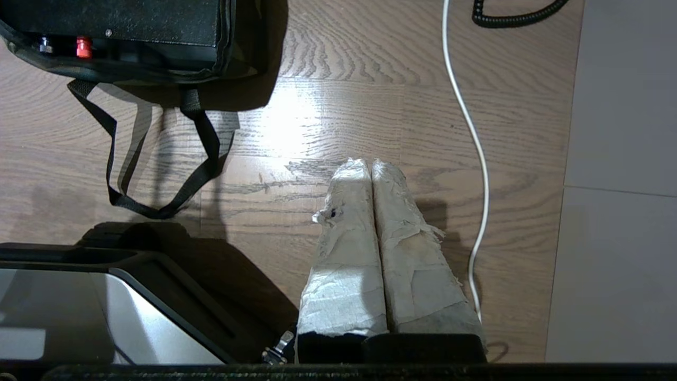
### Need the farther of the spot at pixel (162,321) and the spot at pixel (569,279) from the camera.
the spot at pixel (569,279)

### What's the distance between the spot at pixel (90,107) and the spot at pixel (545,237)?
roughly 71.1cm

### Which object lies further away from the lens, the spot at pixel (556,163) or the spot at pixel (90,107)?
the spot at pixel (556,163)

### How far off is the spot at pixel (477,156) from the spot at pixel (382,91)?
roughly 18.8cm

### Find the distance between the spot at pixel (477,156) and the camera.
roughly 55.2cm

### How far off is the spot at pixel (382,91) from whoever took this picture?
roughly 54.4cm

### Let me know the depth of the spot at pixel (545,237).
roughly 56.5cm

